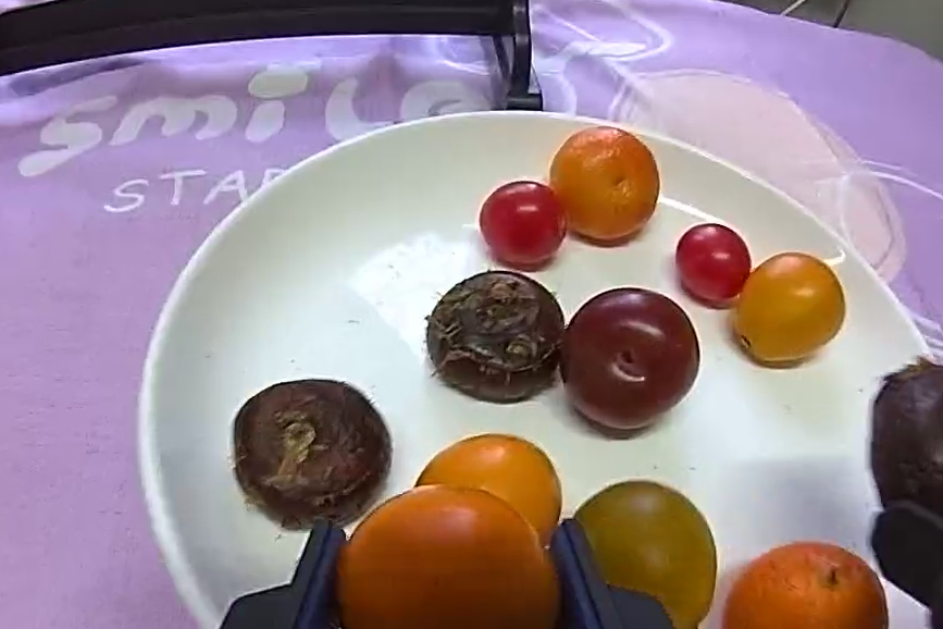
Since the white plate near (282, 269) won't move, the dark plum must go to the left in the image to meet it.
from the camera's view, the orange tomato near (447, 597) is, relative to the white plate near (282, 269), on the right.
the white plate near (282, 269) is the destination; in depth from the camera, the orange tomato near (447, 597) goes farther
